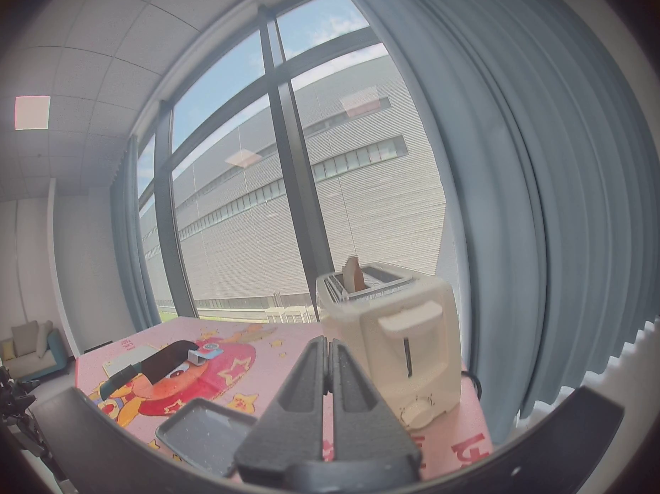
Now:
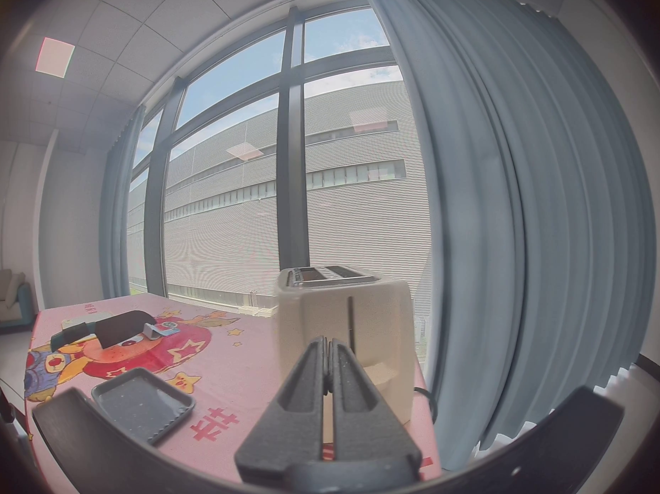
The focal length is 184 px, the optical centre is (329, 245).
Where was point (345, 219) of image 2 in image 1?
[356, 207]
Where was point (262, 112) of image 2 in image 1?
[251, 115]
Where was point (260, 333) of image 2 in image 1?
[299, 336]
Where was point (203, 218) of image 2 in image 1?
[215, 232]
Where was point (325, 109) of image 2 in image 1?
[314, 99]
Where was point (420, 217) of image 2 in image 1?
[429, 191]
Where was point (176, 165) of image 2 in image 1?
[179, 184]
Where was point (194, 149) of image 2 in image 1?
[189, 165]
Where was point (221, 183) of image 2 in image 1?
[225, 193]
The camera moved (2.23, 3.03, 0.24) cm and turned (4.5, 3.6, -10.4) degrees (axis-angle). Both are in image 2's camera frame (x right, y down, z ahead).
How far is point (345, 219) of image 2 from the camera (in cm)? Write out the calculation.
Same point in image 1: (356, 207)
Lens distortion: small
Corrected for the turn = (356, 207) rotated by (-4.5, -3.6, 10.4) degrees = (349, 226)
Shift in y = 226 - 219 = 7 px, too small to triangulate
Estimated depth ≈ 81.9 cm
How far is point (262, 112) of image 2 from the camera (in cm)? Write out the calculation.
Same point in image 1: (251, 115)
Lens distortion: too large to triangulate
Estimated depth ≈ 93.3 cm
